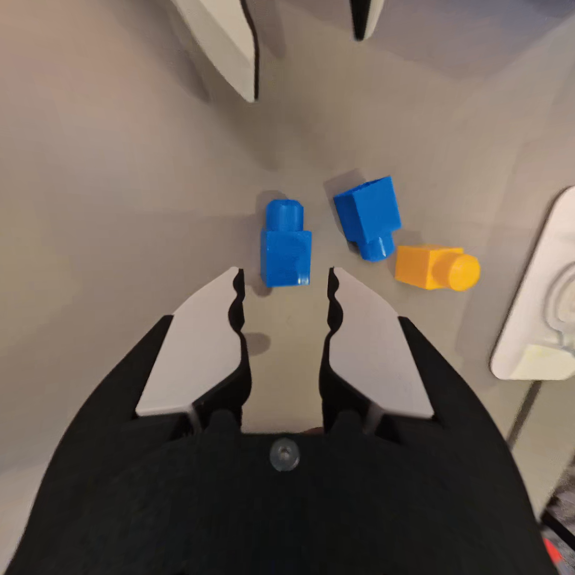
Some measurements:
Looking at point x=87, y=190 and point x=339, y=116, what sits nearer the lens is point x=87, y=190.
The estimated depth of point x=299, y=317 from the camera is 21cm.
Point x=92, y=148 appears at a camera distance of 15cm.
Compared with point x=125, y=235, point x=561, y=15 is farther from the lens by 3cm.
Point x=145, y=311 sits 18cm from the camera.
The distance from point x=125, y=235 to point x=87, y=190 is 3cm.
